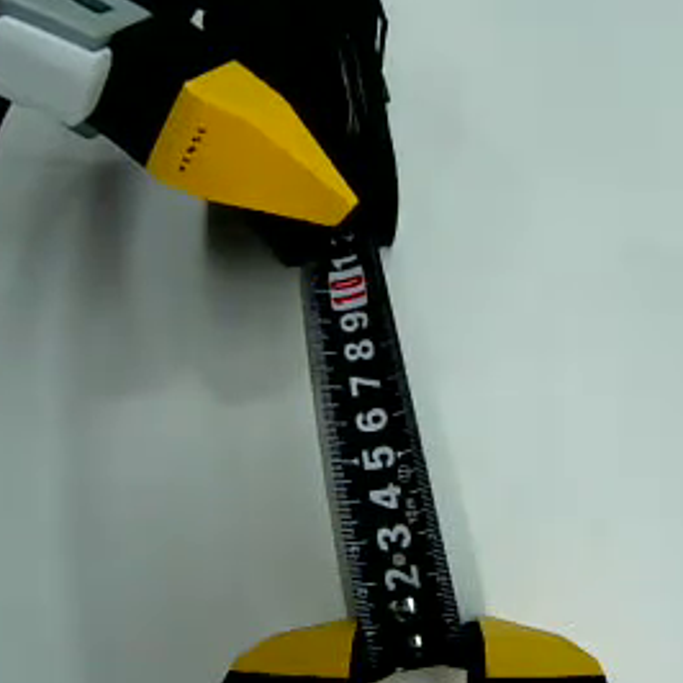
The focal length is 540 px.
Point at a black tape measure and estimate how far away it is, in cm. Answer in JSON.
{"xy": [394, 555], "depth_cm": 10.9}
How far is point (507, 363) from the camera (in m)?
0.15
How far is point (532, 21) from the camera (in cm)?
21.4
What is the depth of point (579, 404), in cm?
14.6
